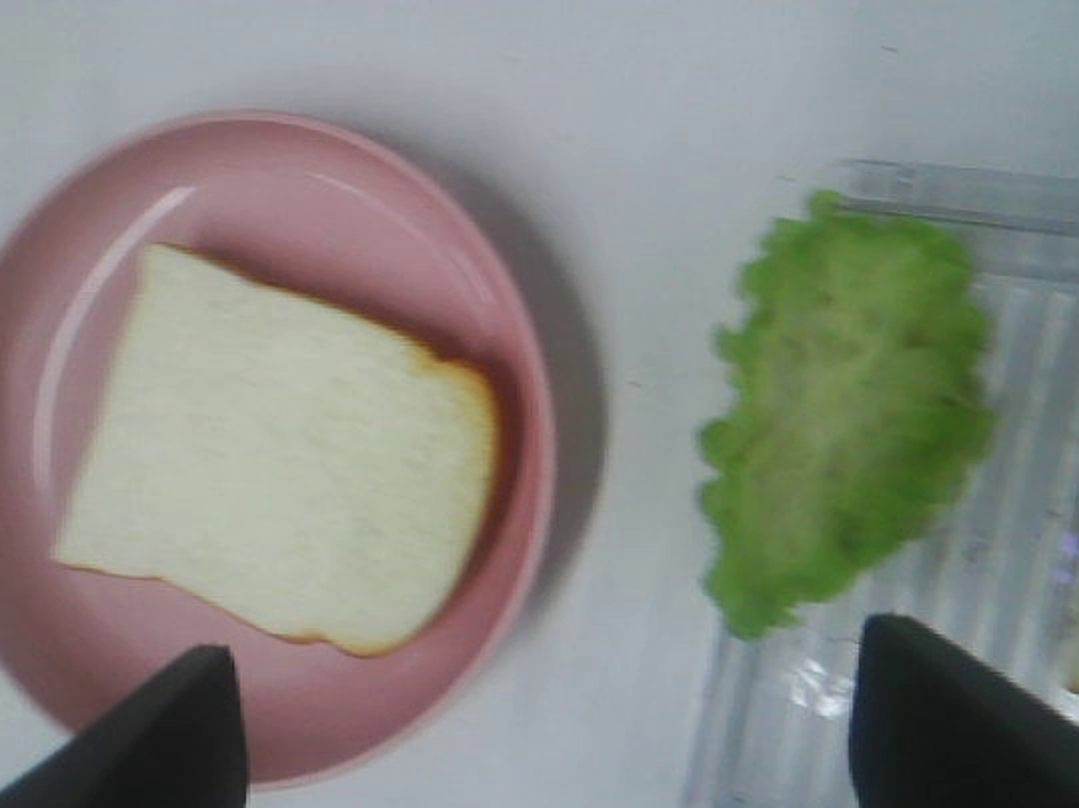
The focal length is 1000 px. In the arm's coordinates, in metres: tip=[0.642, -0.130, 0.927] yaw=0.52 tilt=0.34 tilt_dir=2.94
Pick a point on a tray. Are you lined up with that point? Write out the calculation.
Tray: at (1069, 255)
Going straight down, the gripper lands at: (676, 464)
Gap right in the image ~ 0.104 m
Gap up in the image ~ 0.063 m
Image right, in the arm's axes = (cos(yaw), sin(yaw)) = (cos(0.52), sin(0.52)) = (0.868, 0.497)
Image up, in the arm's axes = (-sin(yaw), cos(yaw)) = (-0.497, 0.868)
Move = gap right * image right + gap up * image up = 0.104 * (0.868, 0.497) + 0.063 * (-0.497, 0.868) = (0.059, 0.106) m
Goal = tip + move = (0.642, -0.130) + (0.059, 0.106) = (0.701, -0.024) m
Distance to move = sqrt(0.059**2 + 0.106**2) = 0.121 m
Lined up (within 0.02 m)? 0.121 >= 0.02, so no
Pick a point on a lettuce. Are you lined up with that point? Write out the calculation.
Lettuce: at (855, 429)
Going straight down, the gripper lands at: (676, 464)
Gap right in the image ~ 0.048 m
Gap up in the image ~ 0.016 m
Image right, in the arm's axes = (cos(yaw), sin(yaw)) = (cos(0.52), sin(0.52)) = (0.868, 0.497)
Image up, in the arm's axes = (-sin(yaw), cos(yaw)) = (-0.497, 0.868)
Move = gap right * image right + gap up * image up = 0.048 * (0.868, 0.497) + 0.016 * (-0.497, 0.868) = (0.034, 0.038) m
Goal = tip + move = (0.642, -0.130) + (0.034, 0.038) = (0.676, -0.092) m
Distance to move = sqrt(0.034**2 + 0.038**2) = 0.051 m
Lined up (within 0.02 m)? 0.051 >= 0.02, so no
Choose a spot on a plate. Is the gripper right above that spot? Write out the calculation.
Plate: at (295, 201)
Going straight down, the gripper lands at: (676, 464)
Gap right in the image ~ -0.121 m
Gap up in the image ~ 0.080 m
Image right, in the arm's axes = (cos(yaw), sin(yaw)) = (cos(0.52), sin(0.52)) = (0.868, 0.497)
Image up, in the arm's axes = (-sin(yaw), cos(yaw)) = (-0.497, 0.868)
Move = gap right * image right + gap up * image up = -0.121 * (0.868, 0.497) + 0.080 * (-0.497, 0.868) = (-0.145, 0.009) m
Goal = tip + move = (0.642, -0.130) + (-0.145, 0.009) = (0.497, -0.121) m
Distance to move = sqrt((-0.145)**2 + 0.009**2) = 0.145 m
Lined up (within 0.02 m)? 0.145 >= 0.02, so no
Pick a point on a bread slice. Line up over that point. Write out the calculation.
Bread slice: at (291, 461)
Going straight down, the gripper lands at: (676, 464)
Gap right in the image ~ -0.114 m
Gap up in the image ~ 0.001 m
Image right, in the arm's axes = (cos(yaw), sin(yaw)) = (cos(0.52), sin(0.52)) = (0.868, 0.497)
Image up, in the arm's axes = (-sin(yaw), cos(yaw)) = (-0.497, 0.868)
Move = gap right * image right + gap up * image up = -0.114 * (0.868, 0.497) + 0.001 * (-0.497, 0.868) = (-0.099, -0.056) m
Goal = tip + move = (0.642, -0.130) + (-0.099, -0.056) = (0.543, -0.186) m
Distance to move = sqrt((-0.099)**2 + (-0.056)**2) = 0.114 m
Lined up to begin with (within 0.02 m)? 0.114 >= 0.02, so no
